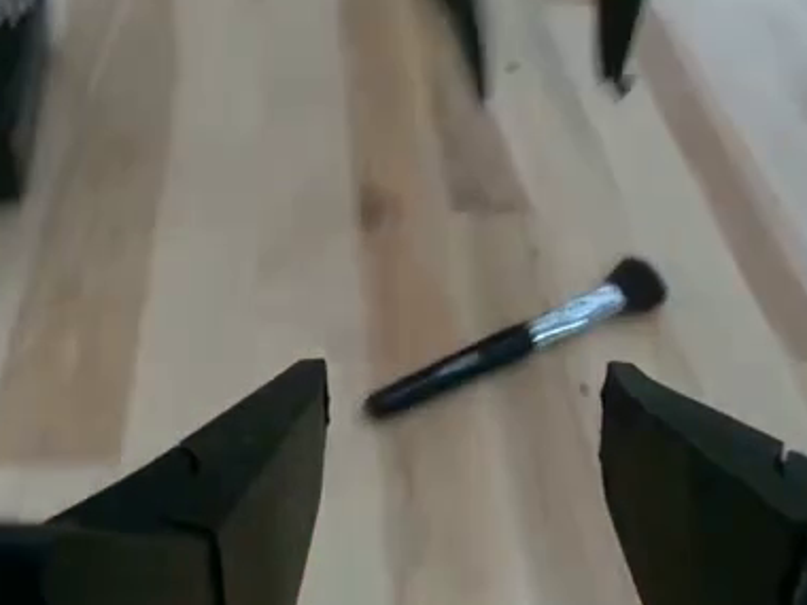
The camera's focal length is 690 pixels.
Describe the silver ferrule's position with the gripper's fingertips as the reference point: three values x, y, z in cm, camera axes x right, y down, z forward.
[7.4, -0.5, 17.5]
